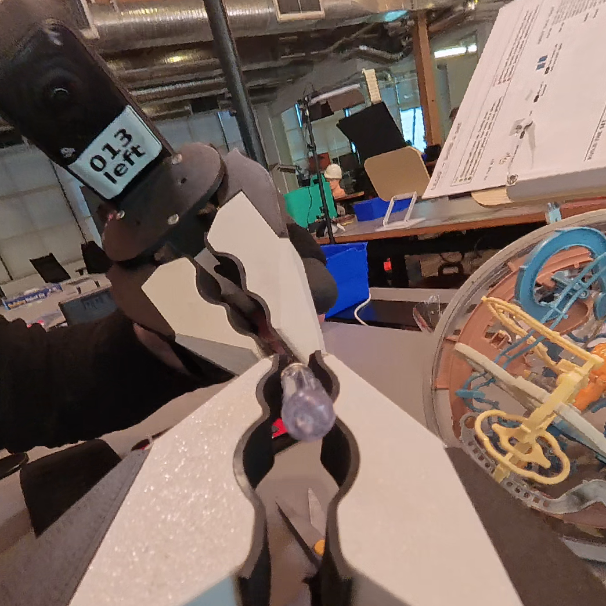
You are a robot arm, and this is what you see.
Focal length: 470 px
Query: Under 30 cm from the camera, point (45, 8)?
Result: Yes.
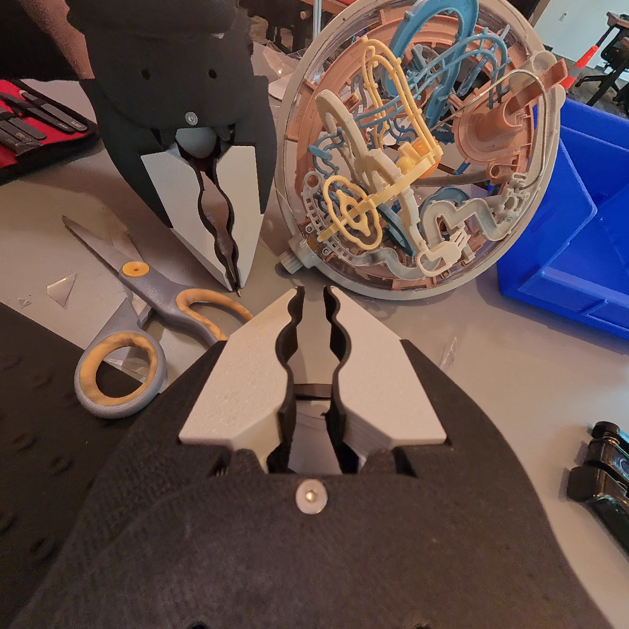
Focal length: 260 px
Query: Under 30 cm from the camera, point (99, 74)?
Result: Yes.
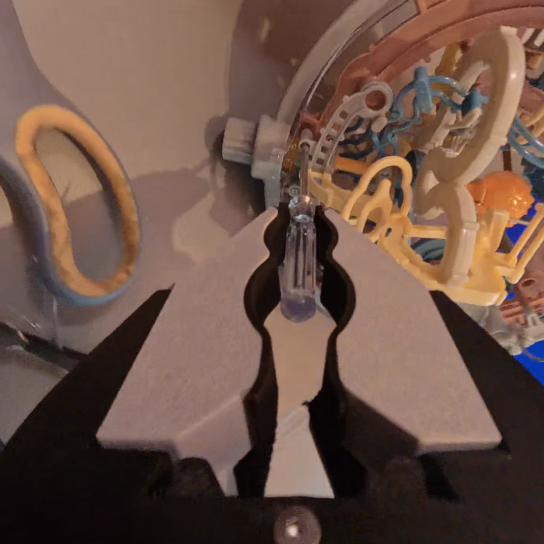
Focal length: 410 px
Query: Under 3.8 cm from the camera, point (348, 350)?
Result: No.
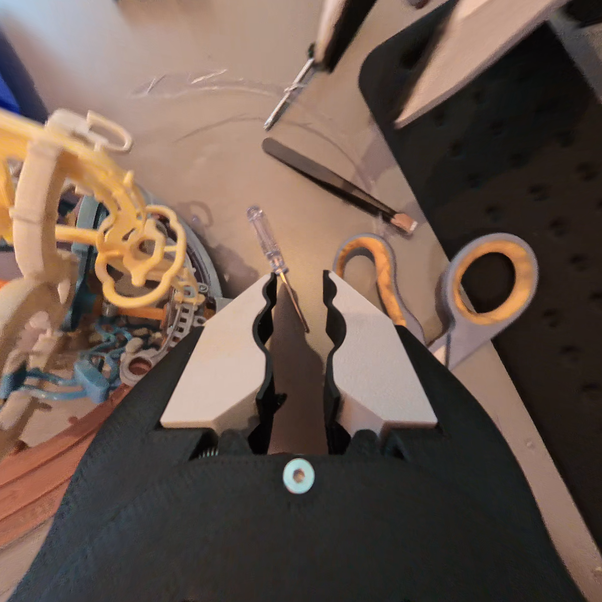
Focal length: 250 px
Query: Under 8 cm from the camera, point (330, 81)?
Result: No.
